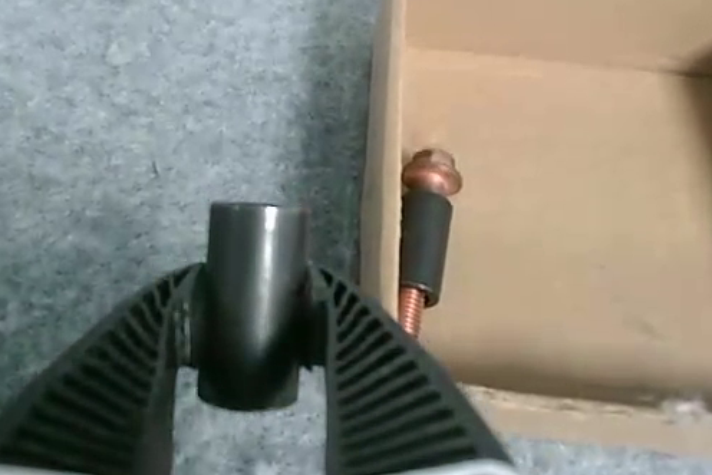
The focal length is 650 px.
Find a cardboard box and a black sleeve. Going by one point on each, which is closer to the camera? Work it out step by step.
Cardboard box: at (389, 102), depth ≈ 18.4 cm
Black sleeve: at (256, 296), depth ≈ 10.3 cm
Comparison: 10.3 < 18.4
Closer to the camera: black sleeve
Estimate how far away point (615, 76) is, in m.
0.256
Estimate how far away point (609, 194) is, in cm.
22.7
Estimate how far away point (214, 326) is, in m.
0.106
